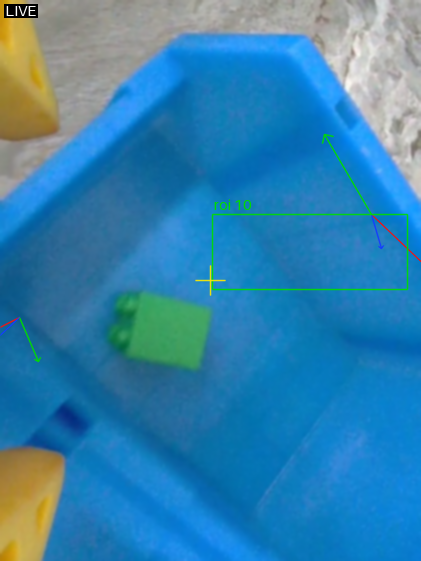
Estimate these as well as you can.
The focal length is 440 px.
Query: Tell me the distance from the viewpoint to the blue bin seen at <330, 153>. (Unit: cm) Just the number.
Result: 18.1
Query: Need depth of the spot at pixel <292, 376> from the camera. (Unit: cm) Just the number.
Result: 28.1
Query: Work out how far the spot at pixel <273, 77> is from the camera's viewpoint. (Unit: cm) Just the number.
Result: 16.9
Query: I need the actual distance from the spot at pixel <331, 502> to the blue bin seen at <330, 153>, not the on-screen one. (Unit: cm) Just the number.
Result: 18.2
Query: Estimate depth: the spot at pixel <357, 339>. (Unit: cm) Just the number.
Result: 29.0
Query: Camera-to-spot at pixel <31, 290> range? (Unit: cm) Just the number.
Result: 21.9
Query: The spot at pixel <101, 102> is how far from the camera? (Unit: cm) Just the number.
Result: 23.8
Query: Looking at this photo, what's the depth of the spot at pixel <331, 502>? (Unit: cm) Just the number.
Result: 23.6
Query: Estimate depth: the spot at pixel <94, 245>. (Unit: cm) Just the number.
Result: 23.3
